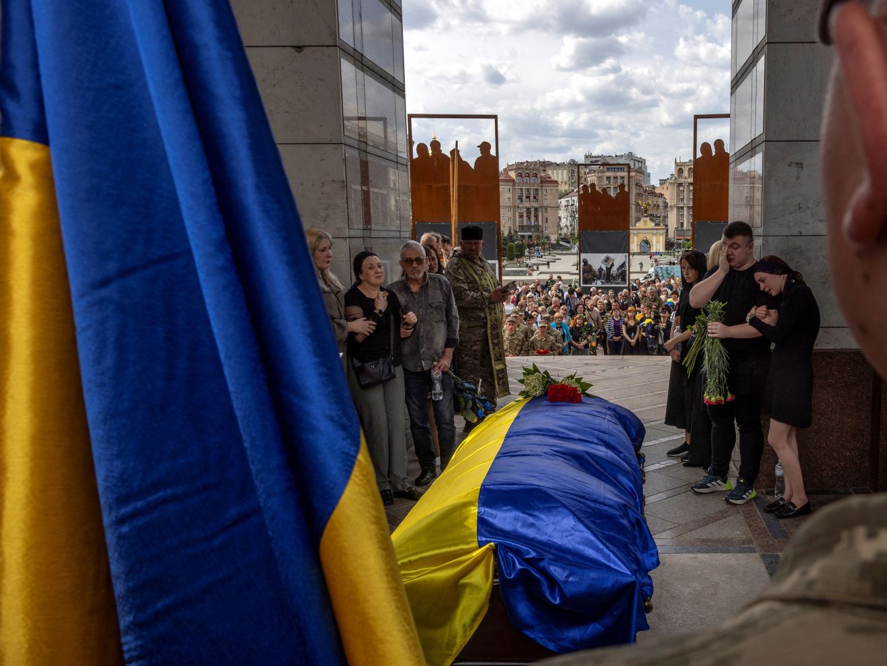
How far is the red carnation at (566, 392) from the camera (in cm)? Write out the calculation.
Opposite edges: (546, 392), (582, 394)
Physical size ≈ 25.8 cm
Apparent size = √((582 - 546)² + (394 - 392)²) = 36 px
Focal length ≈ 790 px
Distance from the camera = focal length × physical size / apparent size = 790 × 25.8 / 36 = 566.2 cm
